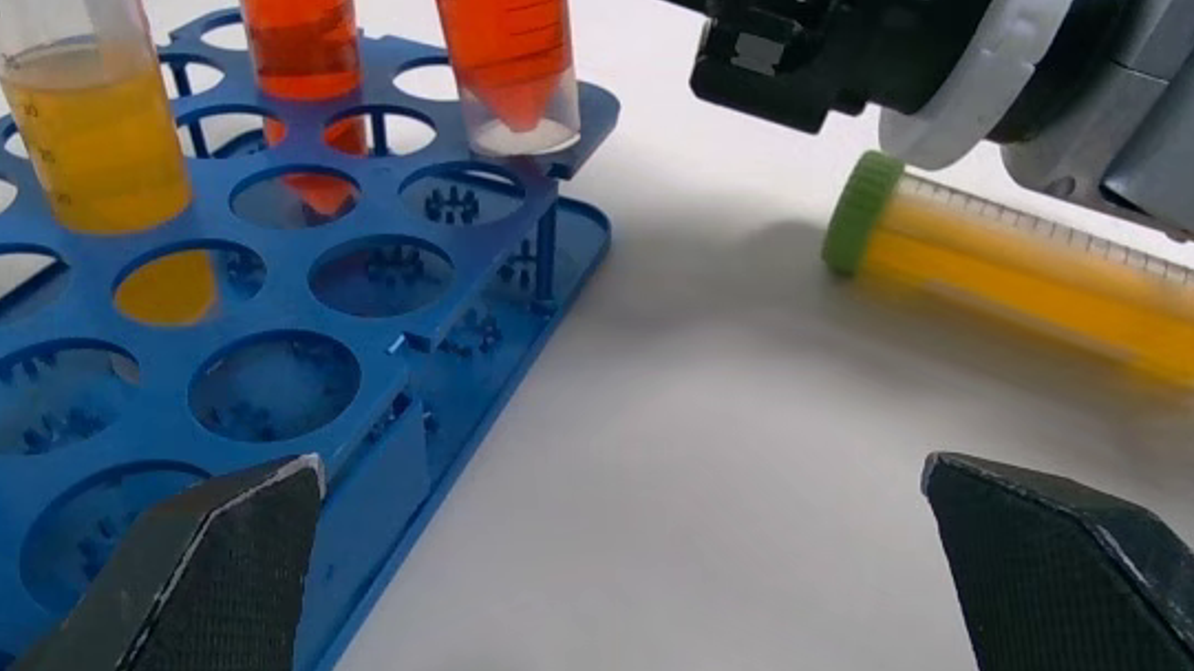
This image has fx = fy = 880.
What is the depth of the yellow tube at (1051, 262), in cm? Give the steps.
Actual size: about 2.8 cm
Opposite edges: (1028, 329), (1065, 227)
Apparent size = sqrt((1065 - 1028)^2 + (329 - 227)^2) = 109 px
Distance from the camera = focal length * actual size / apparent size = 880 * 2.8 / 109 = 22.6 cm
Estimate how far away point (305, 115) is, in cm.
22.3
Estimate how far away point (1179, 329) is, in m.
0.214
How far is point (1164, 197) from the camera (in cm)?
15.4
